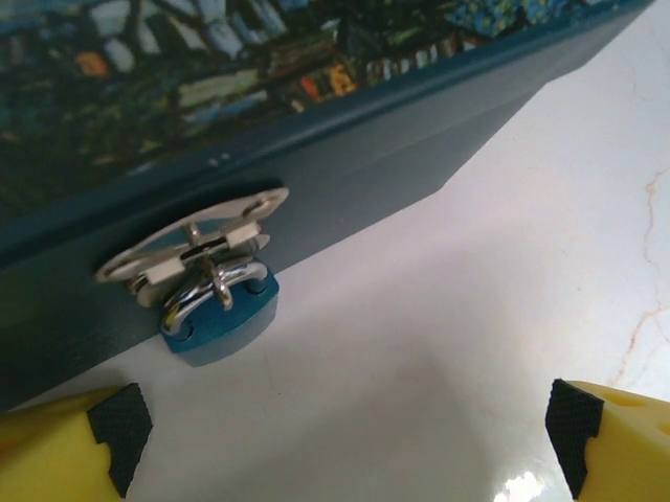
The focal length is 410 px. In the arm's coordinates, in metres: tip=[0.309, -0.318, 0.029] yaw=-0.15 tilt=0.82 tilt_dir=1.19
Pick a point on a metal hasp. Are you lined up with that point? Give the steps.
Metal hasp: at (213, 276)
Going straight down, the gripper lands at: (329, 402)
Offset right in the picture: about -0.028 m
Offset up in the picture: about 0.021 m
Picture right, in the arm's axes = (cos(yaw), sin(yaw)) = (cos(-0.15), sin(-0.15)) = (0.989, -0.149)
Picture up, in the arm's axes = (-sin(yaw), cos(yaw)) = (0.149, 0.989)
Move = offset right * picture right + offset up * picture up = -0.028 * (0.989, -0.149) + 0.021 * (0.149, 0.989) = (-0.025, 0.025) m
New position = tip + move = (0.309, -0.318) + (-0.025, 0.025) = (0.284, -0.293) m
Distance to move = sqrt((-0.025)^2 + 0.025^2) = 0.035 m
Lined up (within 0.02 m)? 0.035 >= 0.02, so no
